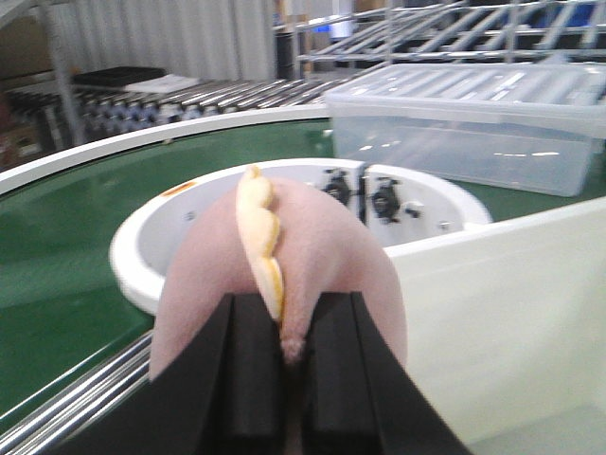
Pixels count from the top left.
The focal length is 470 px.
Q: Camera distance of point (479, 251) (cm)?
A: 35.5
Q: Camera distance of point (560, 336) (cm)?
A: 40.8
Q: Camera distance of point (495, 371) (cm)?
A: 40.6
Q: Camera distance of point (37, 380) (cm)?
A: 59.5
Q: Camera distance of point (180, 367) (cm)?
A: 8.6
